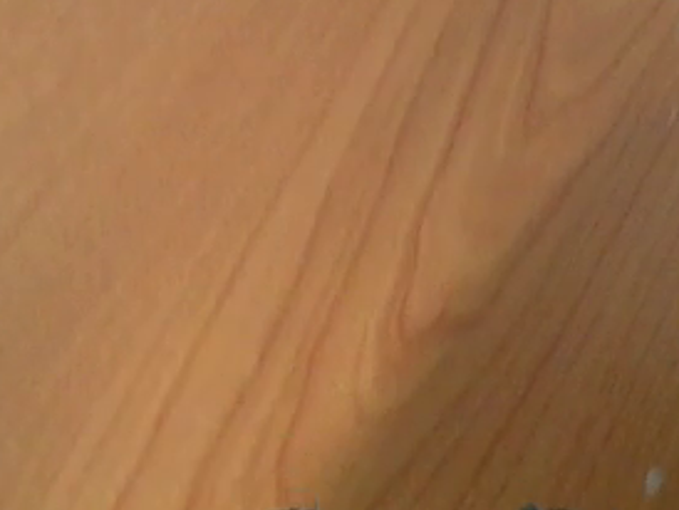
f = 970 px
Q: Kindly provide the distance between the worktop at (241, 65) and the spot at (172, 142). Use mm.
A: Straight line: 29 millimetres.
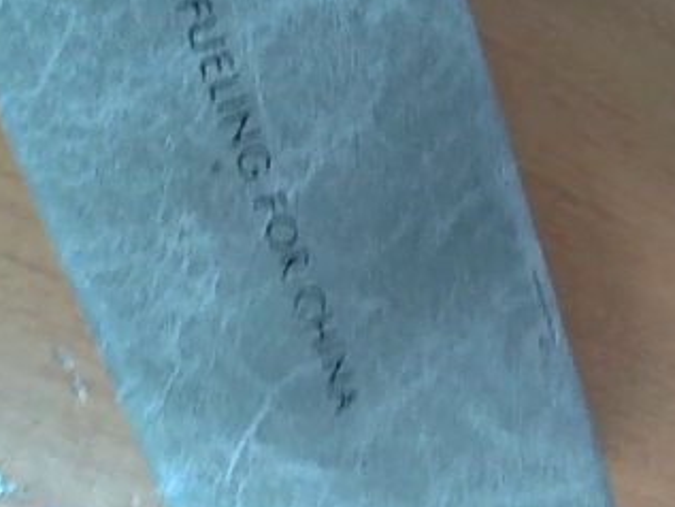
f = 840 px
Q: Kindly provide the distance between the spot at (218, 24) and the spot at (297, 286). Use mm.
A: Straight line: 36 millimetres.
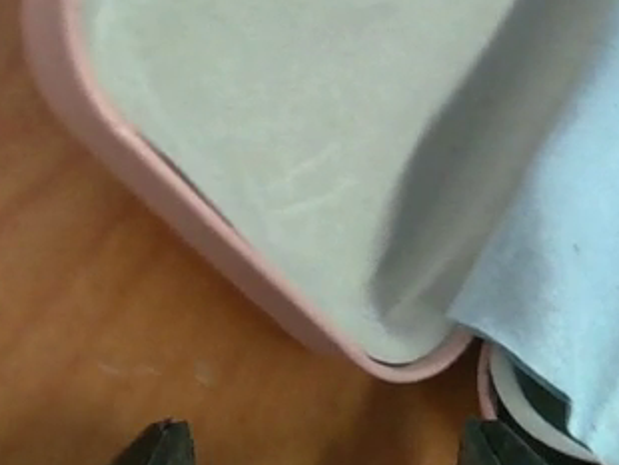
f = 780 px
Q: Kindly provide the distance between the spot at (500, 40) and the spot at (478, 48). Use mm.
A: Straight line: 5 millimetres.
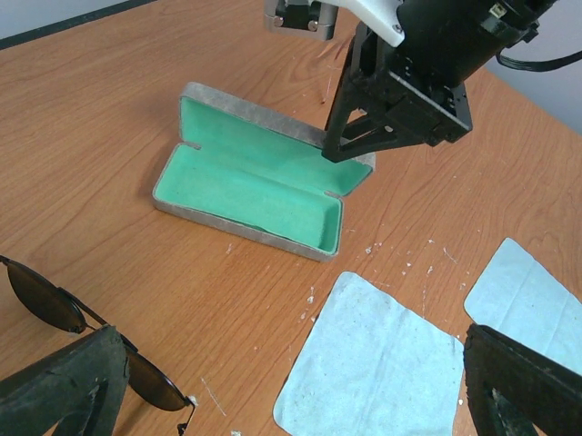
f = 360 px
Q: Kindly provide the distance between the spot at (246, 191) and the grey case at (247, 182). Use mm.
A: Straight line: 8 millimetres.
